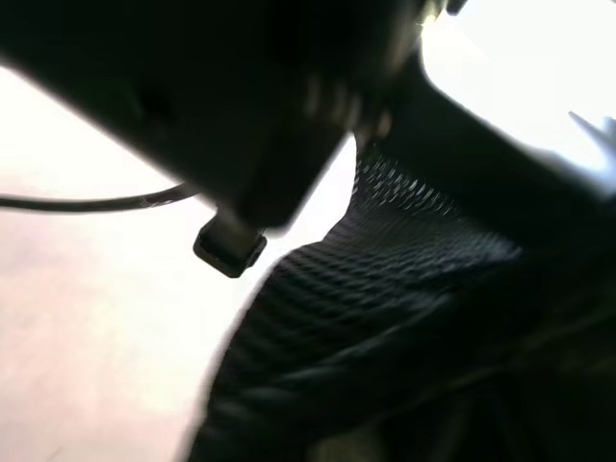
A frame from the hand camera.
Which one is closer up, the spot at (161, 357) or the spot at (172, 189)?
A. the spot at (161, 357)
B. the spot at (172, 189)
A.
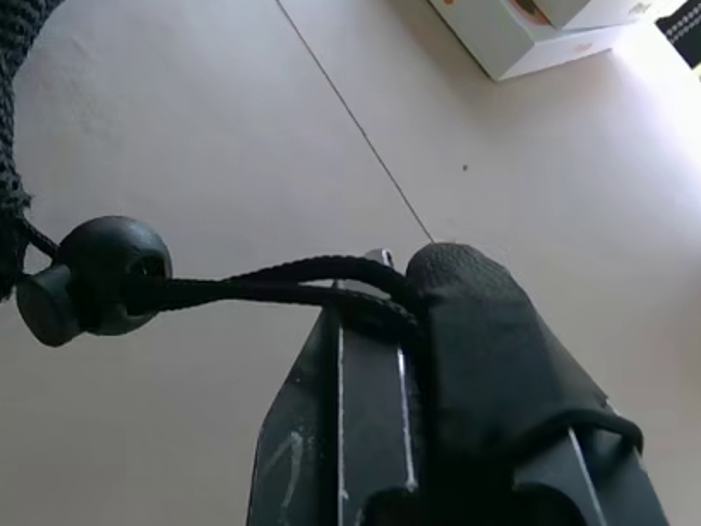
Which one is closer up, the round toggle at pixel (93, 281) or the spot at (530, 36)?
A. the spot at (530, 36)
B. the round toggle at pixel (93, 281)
B.
